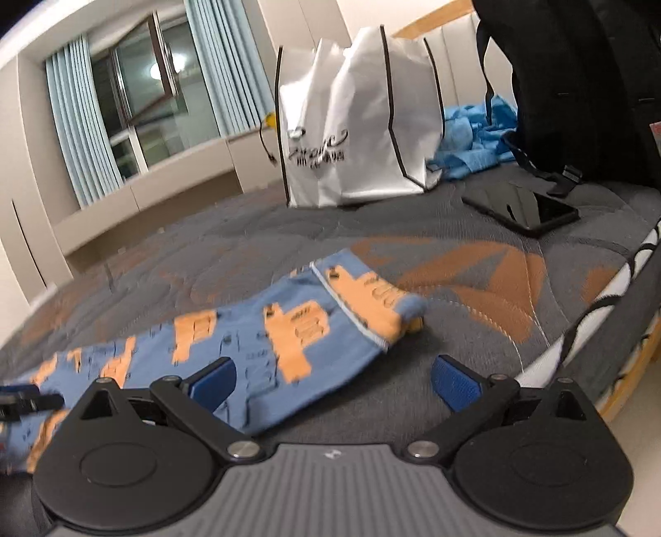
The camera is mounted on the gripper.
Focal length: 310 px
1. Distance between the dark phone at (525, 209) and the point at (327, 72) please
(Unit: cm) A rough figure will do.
It's about 39 centimeters.
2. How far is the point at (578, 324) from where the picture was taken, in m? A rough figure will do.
I'd estimate 0.14 meters.
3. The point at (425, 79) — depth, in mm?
Depth: 468 millimeters.
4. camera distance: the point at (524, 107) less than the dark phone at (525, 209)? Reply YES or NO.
NO
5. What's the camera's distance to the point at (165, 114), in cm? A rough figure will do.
Maybe 201 centimeters.
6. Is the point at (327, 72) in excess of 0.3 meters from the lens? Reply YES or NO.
YES
